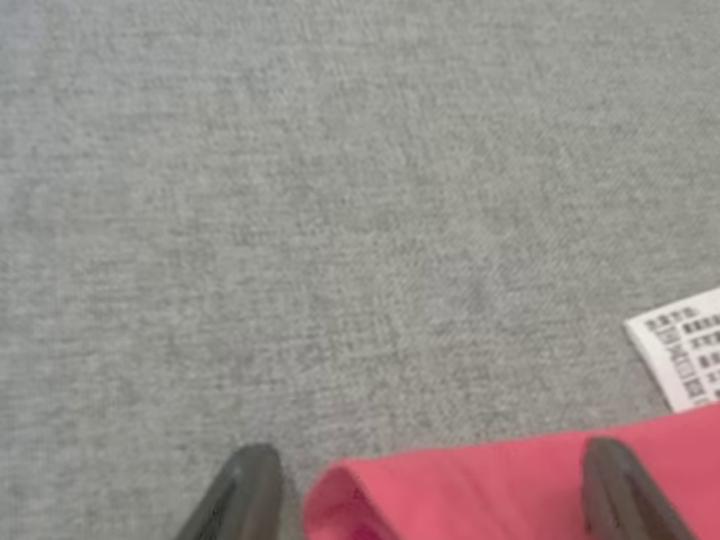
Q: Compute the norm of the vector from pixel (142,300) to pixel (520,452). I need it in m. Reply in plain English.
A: Measured in 3D, the distance from pixel (142,300) to pixel (520,452) is 0.057 metres.
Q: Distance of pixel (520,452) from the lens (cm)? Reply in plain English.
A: From the viewpoint of this photo, pixel (520,452) is 10.1 centimetres away.
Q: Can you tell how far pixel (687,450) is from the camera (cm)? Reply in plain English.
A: Along the camera's viewing axis, pixel (687,450) is 10.3 centimetres out.
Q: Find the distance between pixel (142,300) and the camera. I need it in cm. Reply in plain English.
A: The estimated depth of pixel (142,300) from the camera is 11.4 centimetres.
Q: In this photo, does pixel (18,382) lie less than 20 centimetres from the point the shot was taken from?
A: Yep.
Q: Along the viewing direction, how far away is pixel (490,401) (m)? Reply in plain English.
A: From where the picture was taken, pixel (490,401) is about 0.110 metres away.
